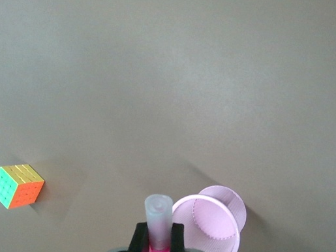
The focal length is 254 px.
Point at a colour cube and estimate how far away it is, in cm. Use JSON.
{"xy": [17, 187], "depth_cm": 46.6}
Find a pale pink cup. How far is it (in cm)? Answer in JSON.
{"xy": [208, 224], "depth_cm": 38.3}
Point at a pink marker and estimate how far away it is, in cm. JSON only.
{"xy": [158, 222], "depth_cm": 14.0}
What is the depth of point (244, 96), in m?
0.36
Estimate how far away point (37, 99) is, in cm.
51.8
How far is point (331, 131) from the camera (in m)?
0.32
